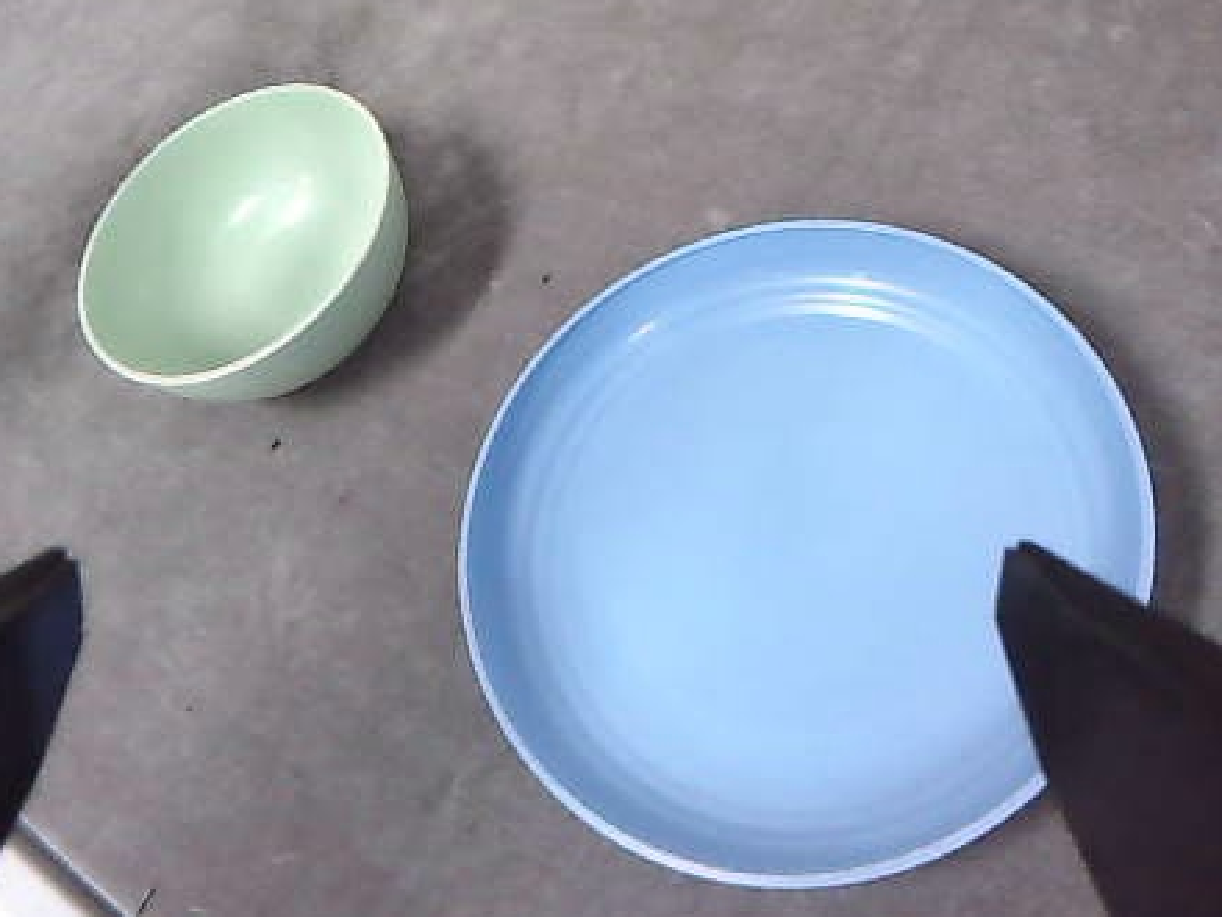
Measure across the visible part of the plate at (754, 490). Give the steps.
Actual size ~ 19.7 cm
Edge pixels: (628, 849), (965, 252)
Size in the image = sqrt((965 - 628)**2 + (849 - 252)**2) = 686 px
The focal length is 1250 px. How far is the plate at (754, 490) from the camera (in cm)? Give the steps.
Depth = focal length * actual size / size in the image = 1250 * 19.7 / 686 = 35.9 cm
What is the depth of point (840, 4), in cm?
48.4
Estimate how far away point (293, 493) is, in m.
0.460
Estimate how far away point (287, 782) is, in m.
0.402
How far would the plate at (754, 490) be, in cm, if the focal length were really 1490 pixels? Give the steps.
Depth = focal length * actual size / size in the image = 1490 * 19.7 / 686 = 42.8 cm
